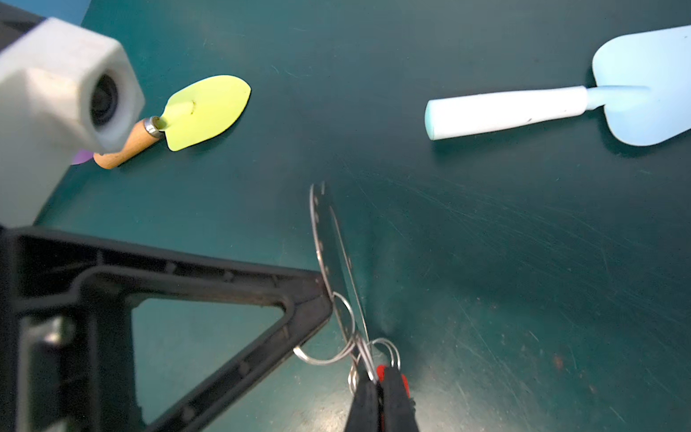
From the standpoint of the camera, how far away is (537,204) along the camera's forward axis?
0.615ft

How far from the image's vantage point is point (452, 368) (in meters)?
0.188

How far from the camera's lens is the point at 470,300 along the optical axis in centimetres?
19.2

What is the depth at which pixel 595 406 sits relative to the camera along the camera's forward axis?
0.154 metres

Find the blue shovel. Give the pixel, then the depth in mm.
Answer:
(639,92), 169 mm

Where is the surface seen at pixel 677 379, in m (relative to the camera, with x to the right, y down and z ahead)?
(0.177, 0.082, 0.142)

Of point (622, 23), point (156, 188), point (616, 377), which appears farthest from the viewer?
point (156, 188)

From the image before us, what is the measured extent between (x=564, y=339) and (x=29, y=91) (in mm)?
250

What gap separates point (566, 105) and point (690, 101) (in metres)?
0.065

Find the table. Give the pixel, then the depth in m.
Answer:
[547,268], 0.178 m

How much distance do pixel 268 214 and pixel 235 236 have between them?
0.038 metres

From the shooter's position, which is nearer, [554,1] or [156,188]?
[554,1]

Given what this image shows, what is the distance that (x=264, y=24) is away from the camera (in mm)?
335

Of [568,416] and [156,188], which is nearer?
[568,416]

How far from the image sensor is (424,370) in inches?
7.68

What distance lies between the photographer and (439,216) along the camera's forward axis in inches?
8.36

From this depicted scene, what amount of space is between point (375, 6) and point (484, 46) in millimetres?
115

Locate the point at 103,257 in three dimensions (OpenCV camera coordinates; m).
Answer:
(-0.059, 0.009, 0.080)

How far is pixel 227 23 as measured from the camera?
14.15 inches

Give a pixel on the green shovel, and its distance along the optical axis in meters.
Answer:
[205,111], 0.320 meters
